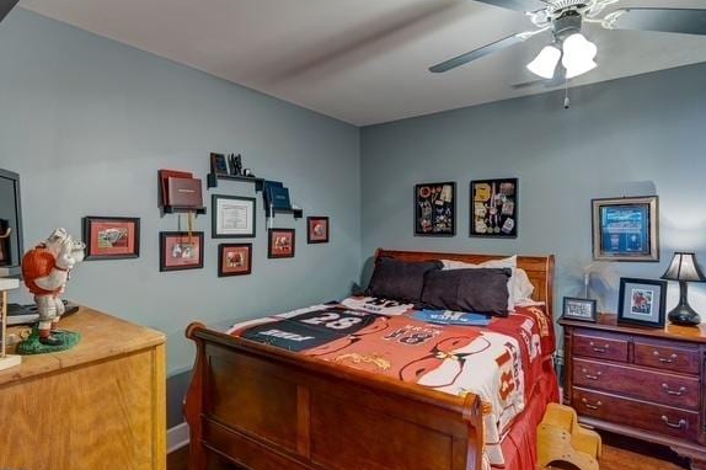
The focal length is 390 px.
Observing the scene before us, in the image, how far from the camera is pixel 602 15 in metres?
2.04

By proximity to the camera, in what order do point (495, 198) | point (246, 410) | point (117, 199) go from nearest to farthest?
point (246, 410), point (117, 199), point (495, 198)

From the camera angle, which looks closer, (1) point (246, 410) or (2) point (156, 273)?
(1) point (246, 410)

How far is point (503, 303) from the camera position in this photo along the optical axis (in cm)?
284

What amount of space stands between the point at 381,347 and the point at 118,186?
185 centimetres

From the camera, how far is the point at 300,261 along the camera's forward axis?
11.9ft

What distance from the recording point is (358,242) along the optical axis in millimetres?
4362

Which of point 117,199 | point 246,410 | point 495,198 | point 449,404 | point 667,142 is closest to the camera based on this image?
point 449,404

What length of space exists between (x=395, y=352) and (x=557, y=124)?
2.44 meters

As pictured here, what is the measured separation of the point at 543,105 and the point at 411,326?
222cm

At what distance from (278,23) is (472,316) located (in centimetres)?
226

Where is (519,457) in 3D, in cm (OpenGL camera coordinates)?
(83, -110, -196)

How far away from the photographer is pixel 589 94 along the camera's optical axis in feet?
10.2

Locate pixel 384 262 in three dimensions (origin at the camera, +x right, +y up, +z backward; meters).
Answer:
(0.29, -0.26, -3.64)

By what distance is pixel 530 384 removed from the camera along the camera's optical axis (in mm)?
2419

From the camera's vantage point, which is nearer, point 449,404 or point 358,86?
point 449,404

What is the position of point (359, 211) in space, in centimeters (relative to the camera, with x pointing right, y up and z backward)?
(7, 27, -437)

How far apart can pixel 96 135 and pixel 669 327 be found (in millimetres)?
3781

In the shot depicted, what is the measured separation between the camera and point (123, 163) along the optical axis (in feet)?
7.78

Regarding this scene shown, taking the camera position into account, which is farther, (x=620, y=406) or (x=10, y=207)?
(x=620, y=406)

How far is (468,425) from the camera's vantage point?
1.33m

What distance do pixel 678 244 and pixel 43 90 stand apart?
410 cm

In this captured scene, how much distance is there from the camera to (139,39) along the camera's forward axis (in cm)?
233
